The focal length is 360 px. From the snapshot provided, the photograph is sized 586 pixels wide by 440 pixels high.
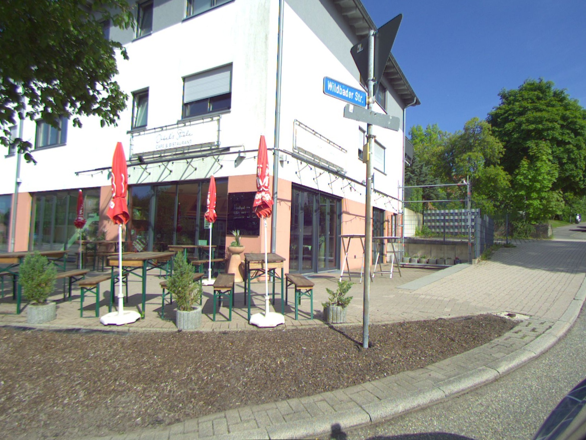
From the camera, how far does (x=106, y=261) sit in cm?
1117

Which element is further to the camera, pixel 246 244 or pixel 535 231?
pixel 535 231

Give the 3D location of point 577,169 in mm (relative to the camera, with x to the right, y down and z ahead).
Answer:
(19166, -3296, 24948)

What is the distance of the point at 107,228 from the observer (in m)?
11.6

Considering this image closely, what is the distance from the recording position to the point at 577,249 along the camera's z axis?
13.9 metres

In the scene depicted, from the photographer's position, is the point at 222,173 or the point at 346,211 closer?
the point at 222,173

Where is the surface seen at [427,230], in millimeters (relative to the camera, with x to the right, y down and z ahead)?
(8979, 652, 24555)

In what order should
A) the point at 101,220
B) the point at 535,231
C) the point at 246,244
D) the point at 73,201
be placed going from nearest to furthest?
the point at 246,244 < the point at 101,220 < the point at 535,231 < the point at 73,201

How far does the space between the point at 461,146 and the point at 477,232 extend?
16.7m

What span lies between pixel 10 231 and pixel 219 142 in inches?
462

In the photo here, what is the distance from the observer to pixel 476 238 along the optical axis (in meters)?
11.1

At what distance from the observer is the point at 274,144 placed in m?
8.92

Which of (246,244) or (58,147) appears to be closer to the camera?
(246,244)

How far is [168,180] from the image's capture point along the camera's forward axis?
10.3 m

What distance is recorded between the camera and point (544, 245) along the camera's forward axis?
15.4m

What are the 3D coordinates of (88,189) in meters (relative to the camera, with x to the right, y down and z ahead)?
(-7.06, -1.03, 12.38)

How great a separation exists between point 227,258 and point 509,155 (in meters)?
27.5

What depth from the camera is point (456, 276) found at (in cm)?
844

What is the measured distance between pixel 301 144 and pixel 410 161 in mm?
13751

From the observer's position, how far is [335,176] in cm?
1206

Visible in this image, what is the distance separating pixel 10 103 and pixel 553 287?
10.3m

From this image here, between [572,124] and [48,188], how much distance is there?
31306 mm

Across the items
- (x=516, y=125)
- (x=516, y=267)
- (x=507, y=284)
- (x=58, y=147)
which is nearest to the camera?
(x=507, y=284)
